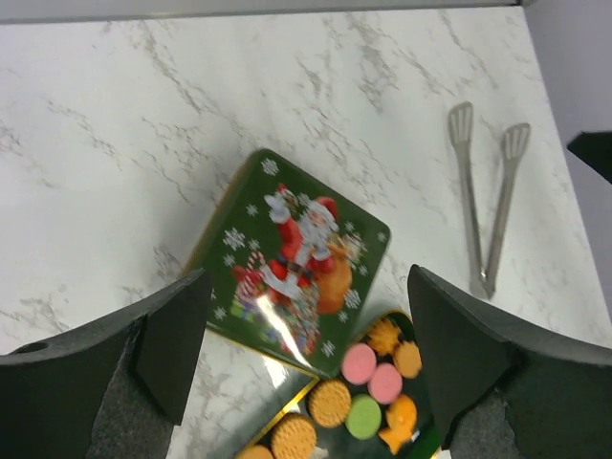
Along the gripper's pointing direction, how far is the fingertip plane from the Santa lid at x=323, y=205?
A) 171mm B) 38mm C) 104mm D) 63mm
A) 171mm

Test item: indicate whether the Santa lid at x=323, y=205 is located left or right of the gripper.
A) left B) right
B) right

